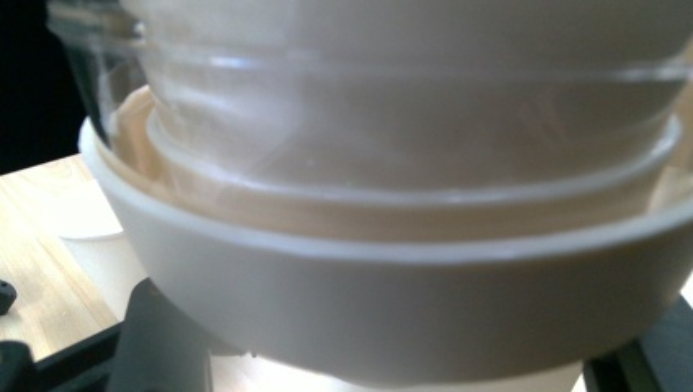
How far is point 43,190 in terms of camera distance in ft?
1.39

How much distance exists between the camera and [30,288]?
28.0 centimetres

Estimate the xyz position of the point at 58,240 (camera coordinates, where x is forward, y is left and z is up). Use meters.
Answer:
(0.336, 0.275, -0.043)

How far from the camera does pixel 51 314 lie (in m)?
0.26

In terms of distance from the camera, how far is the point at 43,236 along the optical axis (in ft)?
1.12

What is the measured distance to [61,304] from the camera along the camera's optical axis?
266mm

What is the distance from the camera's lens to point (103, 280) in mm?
210

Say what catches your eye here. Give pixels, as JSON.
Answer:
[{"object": "white collar", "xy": [393, 301]}]

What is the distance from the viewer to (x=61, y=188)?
1.403ft

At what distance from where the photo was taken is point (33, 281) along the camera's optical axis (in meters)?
0.29
